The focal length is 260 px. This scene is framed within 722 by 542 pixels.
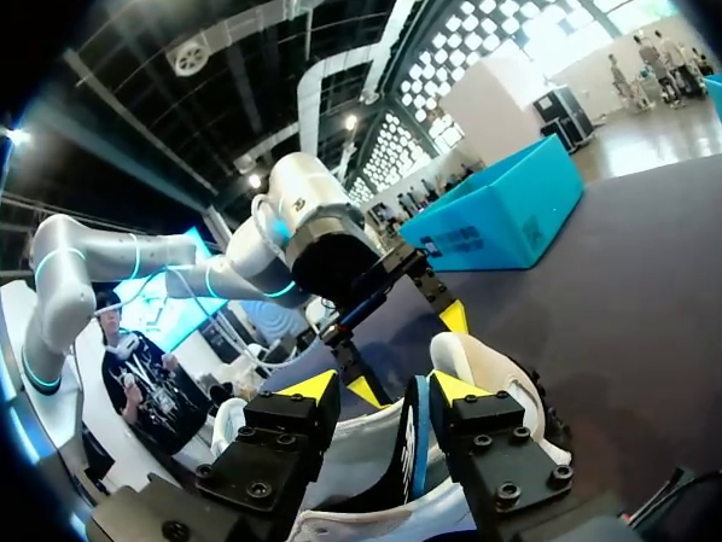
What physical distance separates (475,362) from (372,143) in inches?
332.45

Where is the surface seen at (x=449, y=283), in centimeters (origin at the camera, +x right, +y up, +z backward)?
(18.4, -2.5, -50.5)

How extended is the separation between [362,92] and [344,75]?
0.960 metres

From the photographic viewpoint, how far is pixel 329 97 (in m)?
5.447

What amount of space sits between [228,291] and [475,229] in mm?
473

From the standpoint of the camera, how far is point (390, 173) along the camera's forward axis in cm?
750.6

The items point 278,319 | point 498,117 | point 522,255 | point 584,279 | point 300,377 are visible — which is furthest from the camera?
point 498,117

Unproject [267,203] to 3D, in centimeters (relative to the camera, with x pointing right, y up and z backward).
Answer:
(-14.3, 10.2, -35.9)

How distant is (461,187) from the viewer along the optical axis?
69.3 centimetres

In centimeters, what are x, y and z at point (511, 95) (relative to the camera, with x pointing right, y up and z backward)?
(304.8, 379.2, -373.3)

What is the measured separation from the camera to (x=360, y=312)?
0.822ft

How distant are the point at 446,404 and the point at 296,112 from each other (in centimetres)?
691.1

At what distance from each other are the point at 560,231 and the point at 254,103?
6.173 metres

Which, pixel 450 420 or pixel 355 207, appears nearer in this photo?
pixel 450 420

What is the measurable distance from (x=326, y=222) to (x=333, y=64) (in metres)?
6.153

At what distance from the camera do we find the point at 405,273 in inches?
9.16

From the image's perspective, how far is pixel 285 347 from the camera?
2.569 metres

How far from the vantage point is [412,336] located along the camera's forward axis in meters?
0.417

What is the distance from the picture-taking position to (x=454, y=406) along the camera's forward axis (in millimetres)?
74

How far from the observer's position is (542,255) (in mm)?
325

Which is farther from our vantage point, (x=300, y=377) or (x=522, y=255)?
(x=300, y=377)

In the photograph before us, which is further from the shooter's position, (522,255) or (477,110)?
(477,110)

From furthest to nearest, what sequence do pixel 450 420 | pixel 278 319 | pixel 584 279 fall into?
pixel 278 319, pixel 584 279, pixel 450 420
